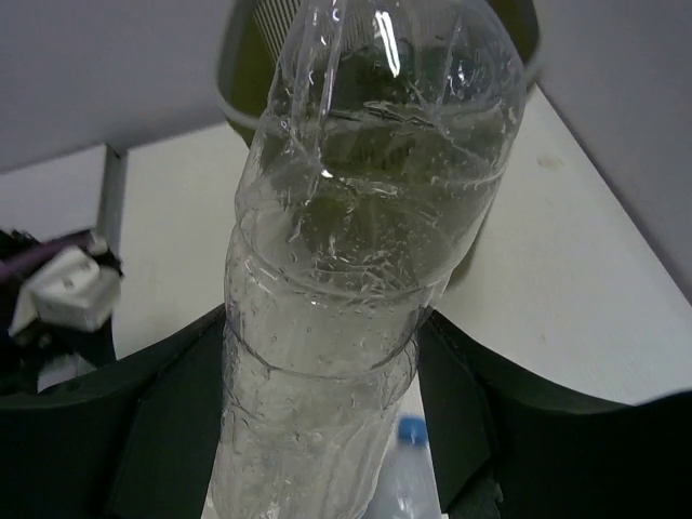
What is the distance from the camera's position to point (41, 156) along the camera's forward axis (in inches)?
29.79

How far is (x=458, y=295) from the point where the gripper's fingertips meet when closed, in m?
0.40

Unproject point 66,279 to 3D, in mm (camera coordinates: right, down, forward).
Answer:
(-192, 9, 287)

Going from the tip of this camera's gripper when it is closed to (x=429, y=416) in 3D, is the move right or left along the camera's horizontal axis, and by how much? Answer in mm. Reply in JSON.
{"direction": "right", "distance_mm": 31}

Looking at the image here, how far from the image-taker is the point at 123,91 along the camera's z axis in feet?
2.26

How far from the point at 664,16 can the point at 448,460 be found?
1.702 feet

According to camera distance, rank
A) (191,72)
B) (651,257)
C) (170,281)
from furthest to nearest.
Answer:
(191,72) → (170,281) → (651,257)

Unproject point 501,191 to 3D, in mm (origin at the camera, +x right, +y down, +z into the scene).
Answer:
(216, -104, 590)

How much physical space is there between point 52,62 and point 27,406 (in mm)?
774

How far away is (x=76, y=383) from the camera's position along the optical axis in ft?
0.26

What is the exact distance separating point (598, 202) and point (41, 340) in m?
0.63

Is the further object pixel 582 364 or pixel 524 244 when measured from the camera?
pixel 524 244

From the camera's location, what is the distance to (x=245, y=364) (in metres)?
0.13

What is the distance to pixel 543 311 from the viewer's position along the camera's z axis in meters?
0.50

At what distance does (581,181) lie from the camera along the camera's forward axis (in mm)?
578

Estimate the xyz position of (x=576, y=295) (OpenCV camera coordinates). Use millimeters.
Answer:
(274, 35, 500)

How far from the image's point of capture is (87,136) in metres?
0.74

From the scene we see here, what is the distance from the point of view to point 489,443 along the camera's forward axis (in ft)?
0.24

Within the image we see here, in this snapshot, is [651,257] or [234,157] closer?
[651,257]

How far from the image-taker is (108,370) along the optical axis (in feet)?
0.28

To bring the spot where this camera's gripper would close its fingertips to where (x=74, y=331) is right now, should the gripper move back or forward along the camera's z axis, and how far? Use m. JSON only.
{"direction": "forward", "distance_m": 0.167}

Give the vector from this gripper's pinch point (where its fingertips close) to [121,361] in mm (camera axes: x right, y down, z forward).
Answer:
(-41, 4, -60)

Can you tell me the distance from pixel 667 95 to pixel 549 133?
0.19 metres

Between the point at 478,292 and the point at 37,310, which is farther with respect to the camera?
the point at 478,292

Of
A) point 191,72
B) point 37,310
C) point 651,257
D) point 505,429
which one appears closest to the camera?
point 505,429

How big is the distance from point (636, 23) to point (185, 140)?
0.67m

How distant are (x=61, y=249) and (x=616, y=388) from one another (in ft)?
1.75
